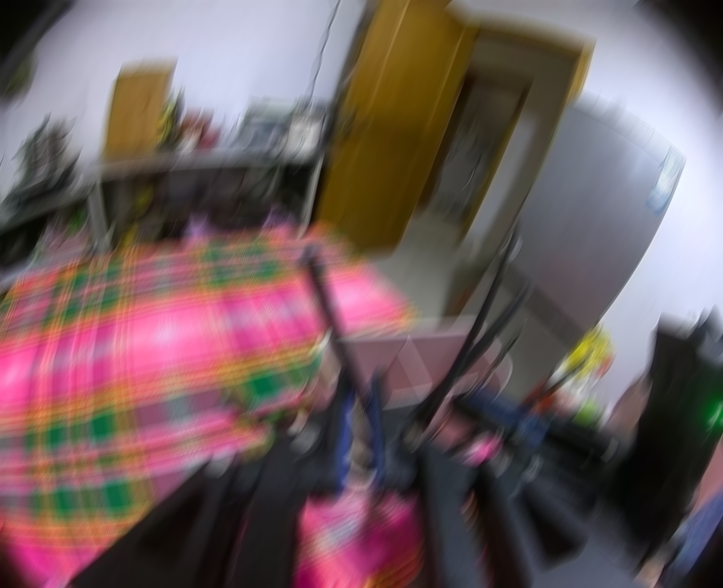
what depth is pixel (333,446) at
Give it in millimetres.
78
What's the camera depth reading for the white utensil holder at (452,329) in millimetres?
230
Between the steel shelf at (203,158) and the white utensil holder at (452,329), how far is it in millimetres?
1090
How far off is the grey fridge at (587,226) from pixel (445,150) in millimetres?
2705
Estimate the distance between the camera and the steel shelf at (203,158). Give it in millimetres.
837
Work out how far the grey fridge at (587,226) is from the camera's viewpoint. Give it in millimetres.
661
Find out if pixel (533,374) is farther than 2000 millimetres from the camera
No
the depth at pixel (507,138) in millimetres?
2046
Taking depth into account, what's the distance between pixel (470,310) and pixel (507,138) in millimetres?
2148
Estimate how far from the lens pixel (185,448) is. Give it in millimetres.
207
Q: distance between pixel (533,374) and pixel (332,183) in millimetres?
1336
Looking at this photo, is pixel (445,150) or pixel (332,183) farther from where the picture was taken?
pixel (445,150)
